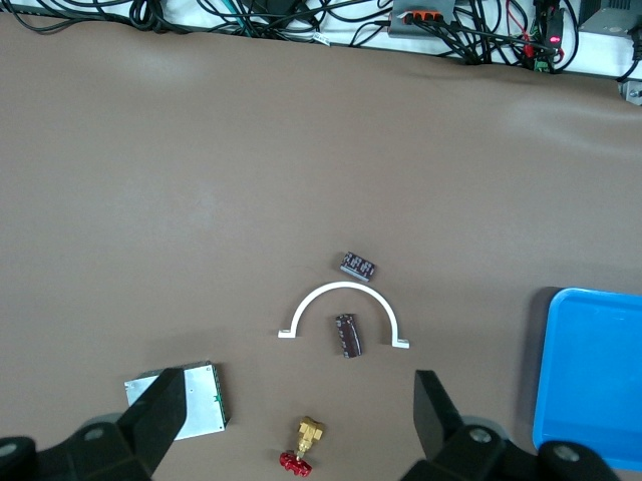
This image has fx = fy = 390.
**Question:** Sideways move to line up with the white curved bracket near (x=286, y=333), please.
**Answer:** 4.7 centimetres to the left.

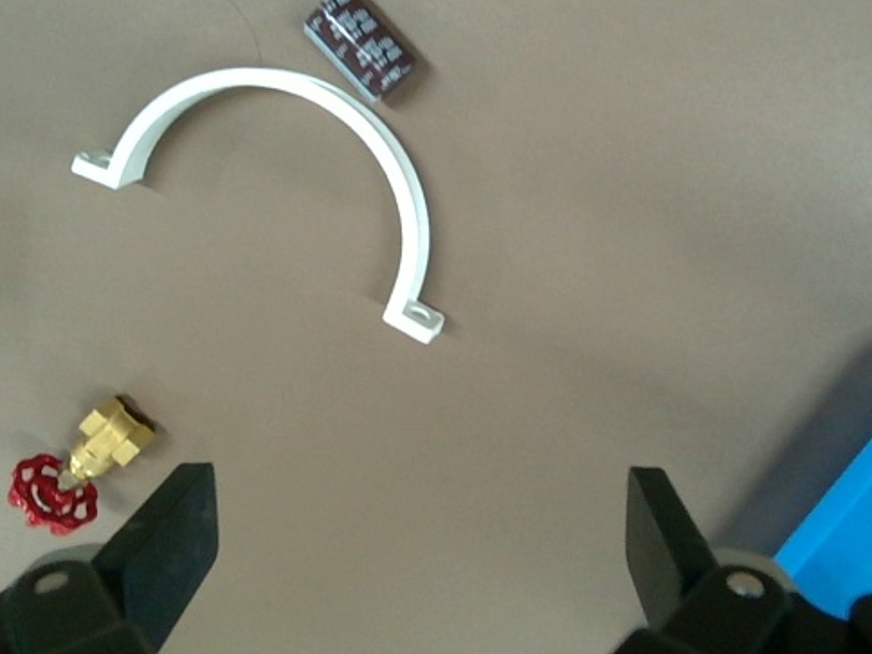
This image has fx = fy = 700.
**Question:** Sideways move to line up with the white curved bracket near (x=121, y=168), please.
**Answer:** 15.8 centimetres to the left.

